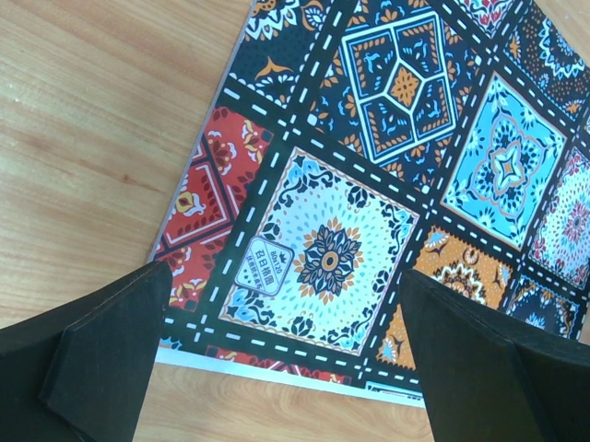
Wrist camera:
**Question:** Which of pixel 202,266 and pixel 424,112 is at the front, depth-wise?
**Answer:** pixel 202,266

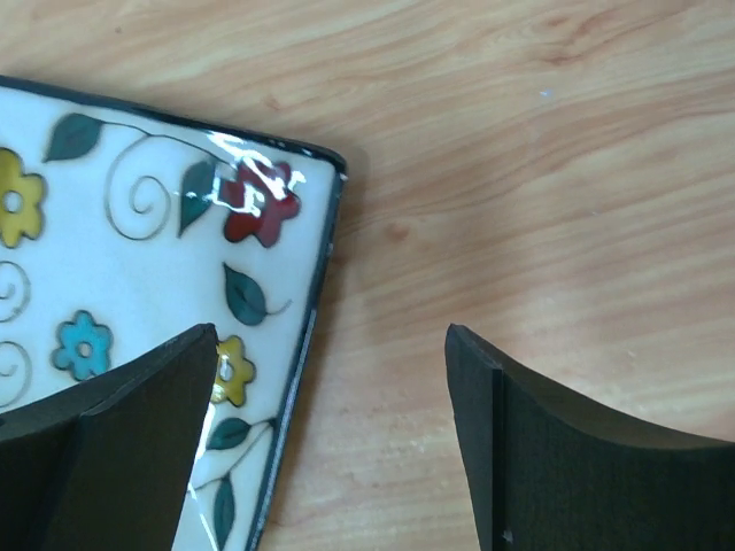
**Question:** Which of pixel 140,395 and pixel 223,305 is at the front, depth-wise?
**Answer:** pixel 140,395

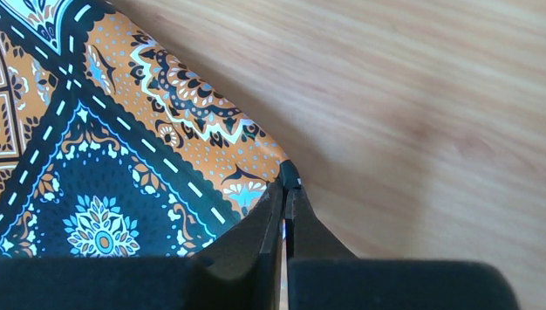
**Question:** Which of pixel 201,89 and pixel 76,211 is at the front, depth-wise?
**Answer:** pixel 201,89

